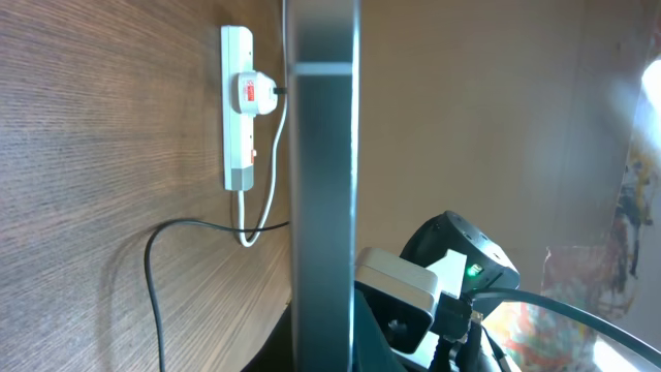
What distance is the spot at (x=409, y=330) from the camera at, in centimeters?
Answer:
15.7 cm
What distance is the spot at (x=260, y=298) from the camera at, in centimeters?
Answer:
61.6 cm
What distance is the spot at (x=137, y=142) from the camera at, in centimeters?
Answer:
26.2 cm
